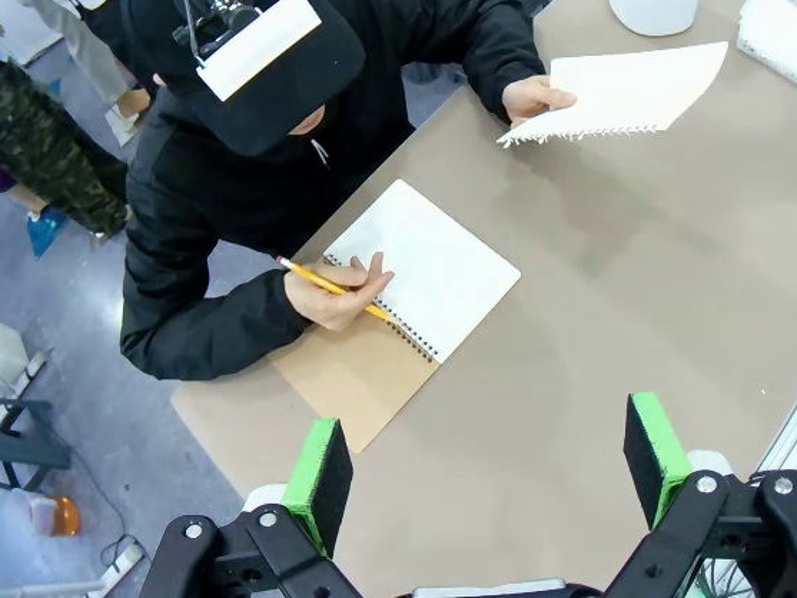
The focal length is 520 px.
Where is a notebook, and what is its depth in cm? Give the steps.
Position in the image: (358, 375)
Opposite edges: (302, 395), (460, 225)
Size in pixels = √((460 − 302)² + (395 − 225)²) = 232 px
Real size ≈ 27.8 cm
Distance from the camera = focal length × real size / size in pixels = 520 × 27.8 / 232 = 62.3 cm
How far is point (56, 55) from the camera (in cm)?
251.9
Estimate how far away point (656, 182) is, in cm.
60.3
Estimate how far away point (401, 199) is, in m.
0.66
